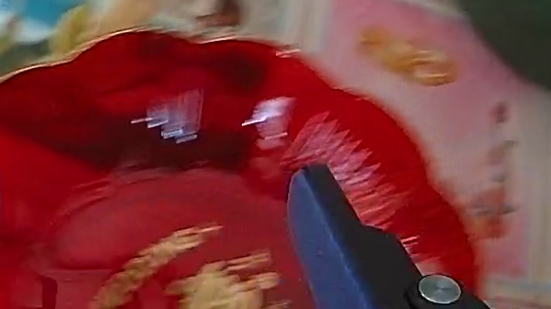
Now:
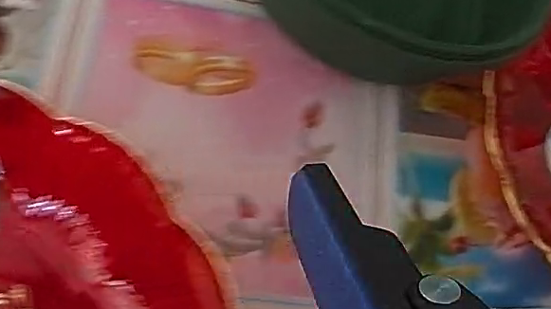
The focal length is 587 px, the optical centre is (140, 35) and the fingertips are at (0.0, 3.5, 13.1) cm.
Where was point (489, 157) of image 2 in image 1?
out of view
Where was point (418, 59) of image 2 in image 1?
out of view
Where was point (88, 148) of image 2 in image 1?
[365, 117]
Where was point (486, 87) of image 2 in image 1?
out of view
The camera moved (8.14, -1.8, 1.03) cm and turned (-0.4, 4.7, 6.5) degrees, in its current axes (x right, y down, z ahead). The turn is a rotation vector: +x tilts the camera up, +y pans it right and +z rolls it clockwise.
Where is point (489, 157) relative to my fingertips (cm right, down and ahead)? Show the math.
Same point in image 1: out of view, so can't triangulate
Depth by eye ≈ 24.1 cm
Right of the camera ≈ 16.7 cm
Down from the camera ≈ 5.9 cm
From the fingertips = (right, down, depth) - fingertips = (16.7, 5.9, 24.1) - (0.0, 3.5, 13.1) = (16.7, 2.4, 11.0) cm
Would closing now pinch that exact spot? no
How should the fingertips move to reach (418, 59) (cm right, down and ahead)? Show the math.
Same point in image 1: out of view, so can't triangulate
Depth by eye ≈ 19.5 cm
Right of the camera ≈ 10.1 cm
Down from the camera ≈ 0.9 cm
From the fingertips = (right, down, depth) - fingertips = (10.1, 0.9, 19.5) - (0.0, 3.5, 13.1) = (10.1, -2.6, 6.4) cm
Would closing now pinch that exact spot? no
